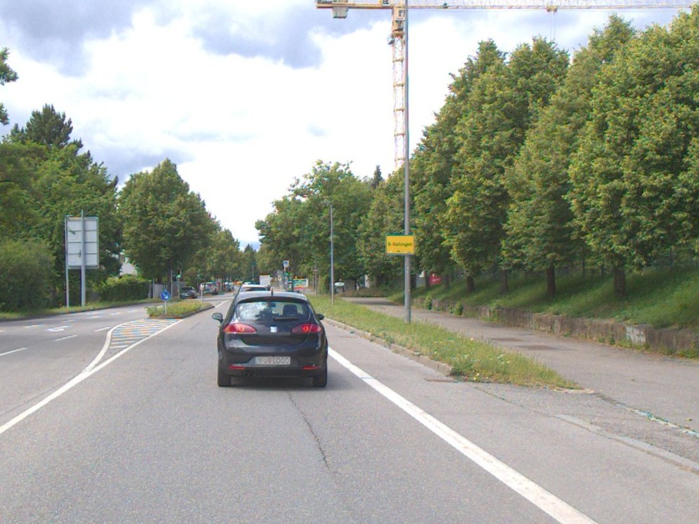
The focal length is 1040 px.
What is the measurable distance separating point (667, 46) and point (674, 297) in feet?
28.4

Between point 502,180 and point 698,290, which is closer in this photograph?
point 698,290

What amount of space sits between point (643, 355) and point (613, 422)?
16094 mm

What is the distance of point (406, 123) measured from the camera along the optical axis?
110 feet

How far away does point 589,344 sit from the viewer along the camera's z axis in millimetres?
32399

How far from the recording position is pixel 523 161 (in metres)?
39.2

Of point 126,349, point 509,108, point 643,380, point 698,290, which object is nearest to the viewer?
point 643,380

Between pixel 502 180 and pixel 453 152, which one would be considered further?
pixel 453 152

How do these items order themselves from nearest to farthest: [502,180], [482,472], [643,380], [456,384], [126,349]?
[482,472], [456,384], [643,380], [126,349], [502,180]

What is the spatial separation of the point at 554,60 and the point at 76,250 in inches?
1574

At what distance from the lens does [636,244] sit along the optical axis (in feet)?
88.3

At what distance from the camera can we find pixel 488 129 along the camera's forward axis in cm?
4536

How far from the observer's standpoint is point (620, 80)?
28.5 m

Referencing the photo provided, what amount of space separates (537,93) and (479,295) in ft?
55.2

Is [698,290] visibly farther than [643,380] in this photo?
Yes

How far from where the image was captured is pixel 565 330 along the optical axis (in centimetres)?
3845

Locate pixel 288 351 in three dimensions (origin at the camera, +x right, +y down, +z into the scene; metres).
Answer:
(-0.90, 1.26, 15.19)

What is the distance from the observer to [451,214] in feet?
147

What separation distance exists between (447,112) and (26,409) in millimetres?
44059

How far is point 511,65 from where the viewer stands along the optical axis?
47.0 meters

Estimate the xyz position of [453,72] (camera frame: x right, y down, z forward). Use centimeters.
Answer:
(544, -947, 5560)

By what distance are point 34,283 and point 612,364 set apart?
37432mm

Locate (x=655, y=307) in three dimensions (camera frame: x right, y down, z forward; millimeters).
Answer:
(9208, 1322, 32441)
